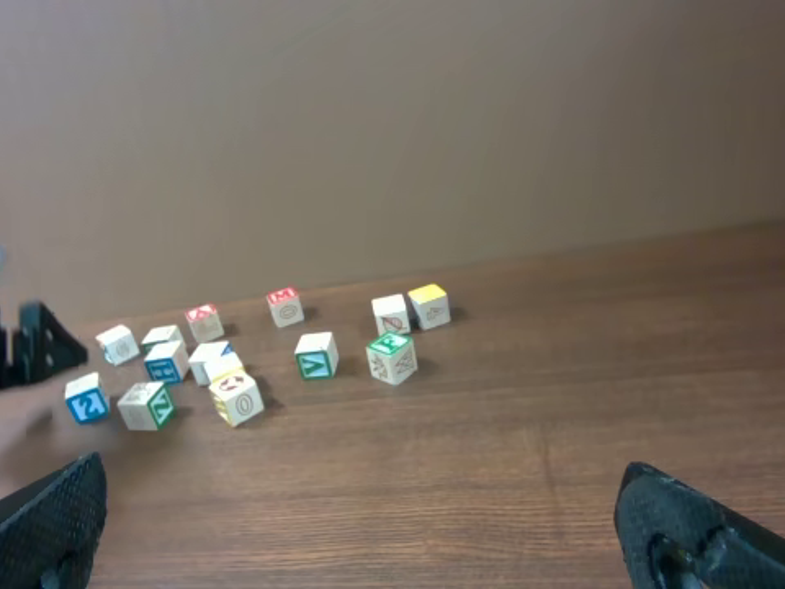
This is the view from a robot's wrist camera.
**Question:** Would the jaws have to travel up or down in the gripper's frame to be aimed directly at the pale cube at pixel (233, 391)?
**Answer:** Down.

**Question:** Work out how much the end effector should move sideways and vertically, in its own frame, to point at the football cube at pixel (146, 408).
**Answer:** Left: 7.0 inches, down: 7.7 inches.

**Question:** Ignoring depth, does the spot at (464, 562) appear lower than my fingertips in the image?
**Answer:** Yes.

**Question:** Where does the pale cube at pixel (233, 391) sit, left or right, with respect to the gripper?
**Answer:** Left.

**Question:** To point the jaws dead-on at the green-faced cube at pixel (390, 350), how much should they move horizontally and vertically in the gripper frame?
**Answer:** Right: 0.8 inches, down: 5.9 inches.

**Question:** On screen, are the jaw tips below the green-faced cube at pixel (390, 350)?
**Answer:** Yes.

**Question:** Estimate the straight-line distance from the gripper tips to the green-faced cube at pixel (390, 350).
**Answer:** 13.3 inches.

